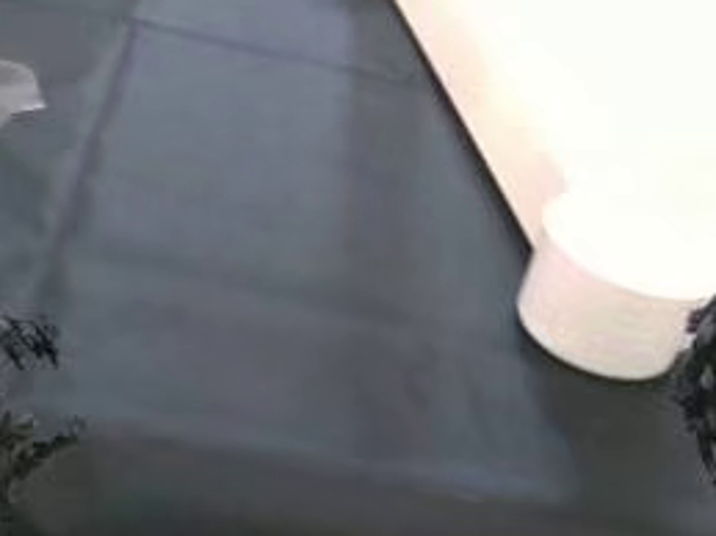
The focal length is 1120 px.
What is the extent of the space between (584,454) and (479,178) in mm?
159

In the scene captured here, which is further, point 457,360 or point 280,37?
point 280,37

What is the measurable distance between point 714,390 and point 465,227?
0.31 m

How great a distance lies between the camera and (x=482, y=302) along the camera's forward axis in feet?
1.20

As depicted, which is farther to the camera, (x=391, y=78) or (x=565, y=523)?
(x=391, y=78)

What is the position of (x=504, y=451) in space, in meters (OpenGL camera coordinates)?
(0.040, -0.050, -0.304)

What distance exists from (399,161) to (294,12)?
0.14 meters

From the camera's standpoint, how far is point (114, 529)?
0.814ft

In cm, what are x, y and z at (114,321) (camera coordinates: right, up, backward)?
(-6.8, -1.5, -30.8)

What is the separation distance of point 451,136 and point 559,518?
0.716ft

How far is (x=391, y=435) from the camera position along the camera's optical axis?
297mm

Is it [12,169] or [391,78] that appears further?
[391,78]

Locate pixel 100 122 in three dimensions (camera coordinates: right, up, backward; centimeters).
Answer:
(-9.3, 5.3, -40.4)

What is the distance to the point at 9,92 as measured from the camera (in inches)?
16.03

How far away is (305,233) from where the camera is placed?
0.38 meters

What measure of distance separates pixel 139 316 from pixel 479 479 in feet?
0.34

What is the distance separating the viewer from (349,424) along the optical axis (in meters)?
0.30

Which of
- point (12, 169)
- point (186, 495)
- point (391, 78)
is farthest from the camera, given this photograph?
point (391, 78)

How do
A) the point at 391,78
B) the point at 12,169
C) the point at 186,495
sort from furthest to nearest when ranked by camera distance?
1. the point at 391,78
2. the point at 12,169
3. the point at 186,495

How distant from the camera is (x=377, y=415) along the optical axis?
30.4 cm

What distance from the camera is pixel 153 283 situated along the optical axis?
1.081 ft

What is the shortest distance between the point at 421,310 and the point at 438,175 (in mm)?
99

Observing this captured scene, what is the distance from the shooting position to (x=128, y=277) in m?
0.33
